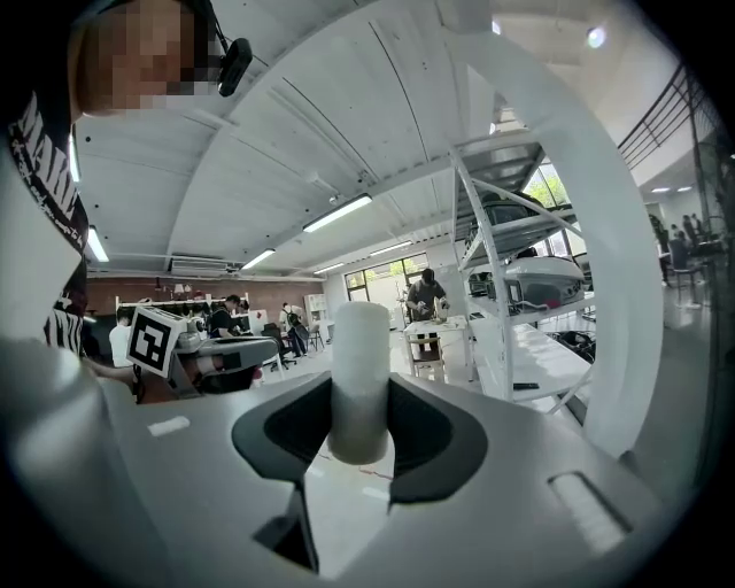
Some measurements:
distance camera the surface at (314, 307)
approx. 191.8 in
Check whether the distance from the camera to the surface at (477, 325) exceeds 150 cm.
yes
